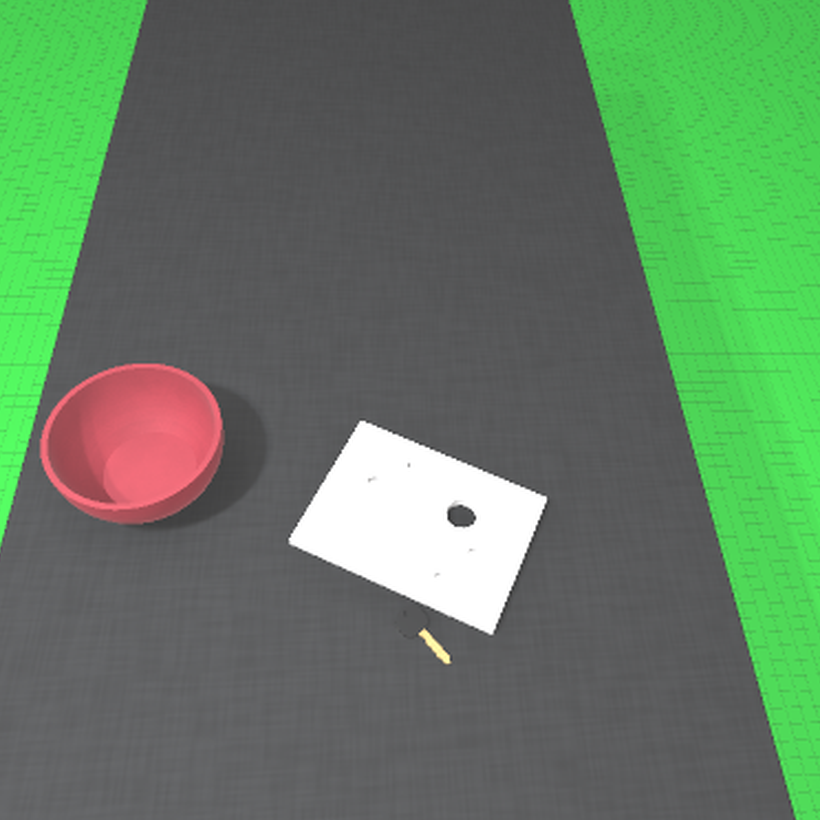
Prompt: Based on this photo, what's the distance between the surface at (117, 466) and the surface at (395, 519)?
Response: 21.9 cm

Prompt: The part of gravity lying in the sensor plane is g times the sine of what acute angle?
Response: 34°

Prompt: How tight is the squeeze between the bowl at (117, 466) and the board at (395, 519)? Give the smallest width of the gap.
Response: 7.2 cm

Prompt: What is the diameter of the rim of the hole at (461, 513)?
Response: 2.5 cm

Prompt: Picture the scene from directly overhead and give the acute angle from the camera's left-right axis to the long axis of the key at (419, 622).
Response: 48°

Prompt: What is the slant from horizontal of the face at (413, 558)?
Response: 0°

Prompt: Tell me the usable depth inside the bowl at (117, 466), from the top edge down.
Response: 5.6 cm

